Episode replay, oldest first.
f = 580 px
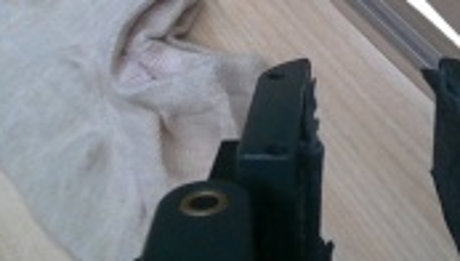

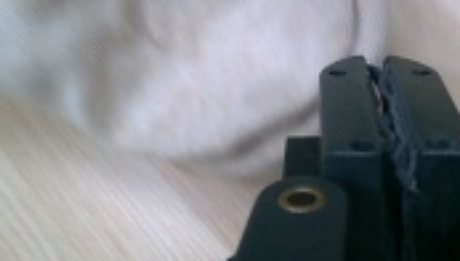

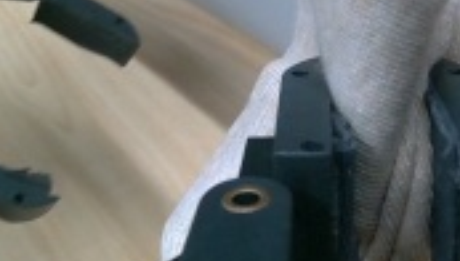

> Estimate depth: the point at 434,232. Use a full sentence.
Looking through the camera, the point at 434,232 is about 8.7 centimetres away.
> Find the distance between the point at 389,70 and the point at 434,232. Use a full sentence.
Going straight from the point at 389,70 to the point at 434,232 covers 2.6 centimetres.
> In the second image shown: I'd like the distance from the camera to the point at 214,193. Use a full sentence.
The point at 214,193 sits 13.8 centimetres from the camera.
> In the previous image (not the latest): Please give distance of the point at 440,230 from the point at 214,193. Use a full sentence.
The point at 440,230 and the point at 214,193 sit about 7.7 centimetres from each other.
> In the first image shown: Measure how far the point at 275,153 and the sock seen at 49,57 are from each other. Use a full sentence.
Measured point to point, the point at 275,153 and the sock seen at 49,57 are 15.8 centimetres apart.
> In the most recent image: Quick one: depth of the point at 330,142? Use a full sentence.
The point at 330,142 is at a depth of 7.5 centimetres.
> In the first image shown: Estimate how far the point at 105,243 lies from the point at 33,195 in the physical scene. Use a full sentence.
The Euclidean distance from the point at 33,195 to the point at 105,243 measures 3.1 centimetres.
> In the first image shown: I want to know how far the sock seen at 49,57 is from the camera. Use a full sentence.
The depth of the sock seen at 49,57 is 21.4 centimetres.
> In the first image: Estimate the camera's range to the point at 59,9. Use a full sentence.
The point at 59,9 sits 21.5 centimetres from the camera.
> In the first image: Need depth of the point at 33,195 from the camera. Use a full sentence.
The point at 33,195 is at a depth of 20.3 centimetres.
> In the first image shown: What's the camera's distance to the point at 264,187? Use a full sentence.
Seen from the camera, the point at 264,187 lies at a depth of 7.4 centimetres.
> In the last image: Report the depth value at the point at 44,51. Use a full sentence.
Along the camera's viewing axis, the point at 44,51 is 35.9 centimetres out.
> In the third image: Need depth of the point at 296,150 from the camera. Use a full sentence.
The estimated depth of the point at 296,150 from the camera is 7.4 centimetres.
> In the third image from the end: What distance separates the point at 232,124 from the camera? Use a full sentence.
The point at 232,124 appears at a camera distance of 18.6 centimetres.
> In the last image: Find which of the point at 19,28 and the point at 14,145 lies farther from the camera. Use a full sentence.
As for the point at 19,28 and the point at 14,145, the farther away is the point at 19,28.
